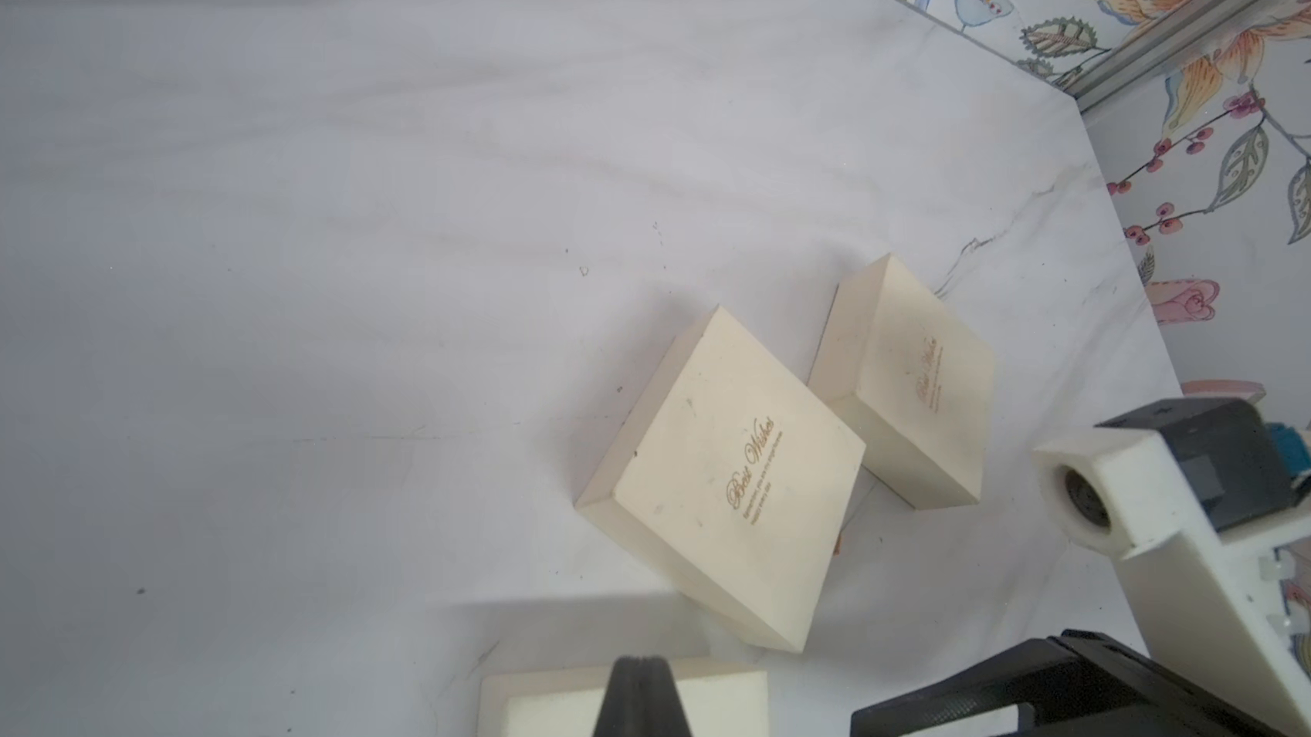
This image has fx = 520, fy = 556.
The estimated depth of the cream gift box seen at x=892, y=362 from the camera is 25 cm.
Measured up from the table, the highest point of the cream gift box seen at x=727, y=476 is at 4 cm.
